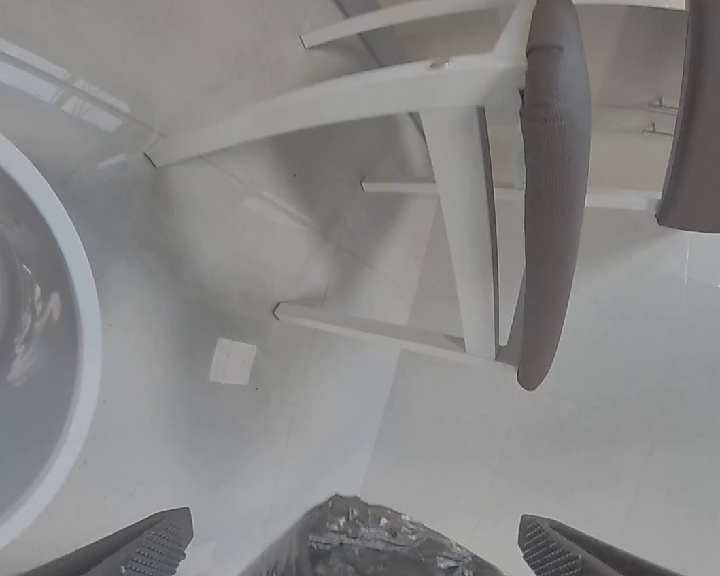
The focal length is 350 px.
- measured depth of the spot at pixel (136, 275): 40.0 centimetres
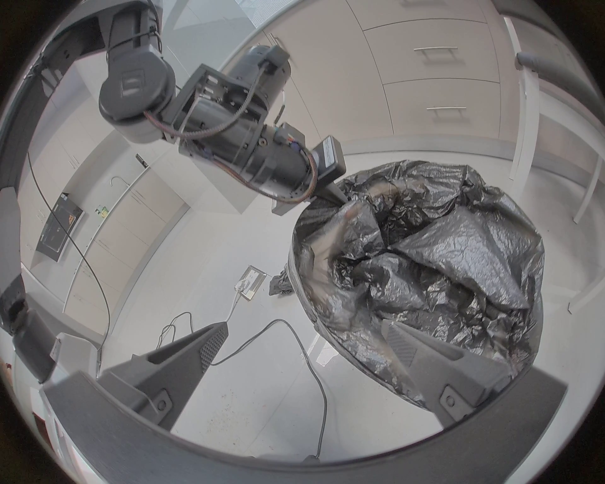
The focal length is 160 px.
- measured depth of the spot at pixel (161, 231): 171.8 centimetres
